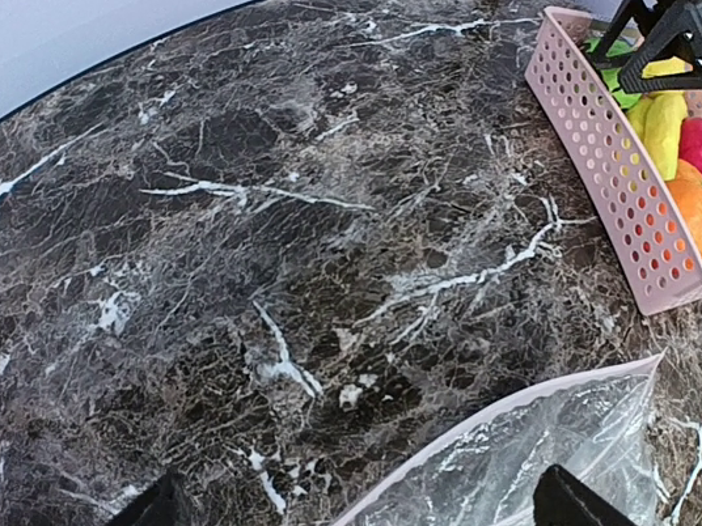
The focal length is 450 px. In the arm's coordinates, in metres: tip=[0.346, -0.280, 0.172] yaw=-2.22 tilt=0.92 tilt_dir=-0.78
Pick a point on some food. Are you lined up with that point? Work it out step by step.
Food: pixel (698, 207)
Spot straight below the gripper: (320, 488)
Offset right in the image: about 0.263 m
Offset up in the image: about 0.157 m
Image right, in the arm's axes = (cos(yaw), sin(yaw)) = (cos(-2.22), sin(-2.22)) = (-0.605, -0.797)
Image up, in the arm's axes = (-sin(yaw), cos(yaw)) = (0.797, -0.605)
Move = offset right * image right + offset up * image up = 0.263 * (-0.605, -0.797) + 0.157 * (0.797, -0.605) = (-0.034, -0.305) m
New position = tip + move = (0.346, -0.280) + (-0.034, -0.305) = (0.312, -0.585) m
Length of the move = sqrt((-0.034)^2 + (-0.305)^2) = 0.307 m
Lined up (within 0.02 m)? 0.307 >= 0.02, so no
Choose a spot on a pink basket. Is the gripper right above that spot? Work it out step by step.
Pink basket: pixel (667, 272)
Spot straight below the gripper: (320, 488)
Offset right in the image: about 0.238 m
Offset up in the image: about 0.119 m
Image right, in the arm's axes = (cos(yaw), sin(yaw)) = (cos(-2.22), sin(-2.22)) = (-0.605, -0.797)
Image up, in the arm's axes = (-sin(yaw), cos(yaw)) = (0.797, -0.605)
Move = offset right * image right + offset up * image up = 0.238 * (-0.605, -0.797) + 0.119 * (0.797, -0.605) = (-0.049, -0.262) m
New position = tip + move = (0.346, -0.280) + (-0.049, -0.262) = (0.297, -0.542) m
Length of the move = sqrt((-0.049)^2 + (-0.262)^2) = 0.267 m
Lined up (within 0.02 m)? 0.267 >= 0.02, so no
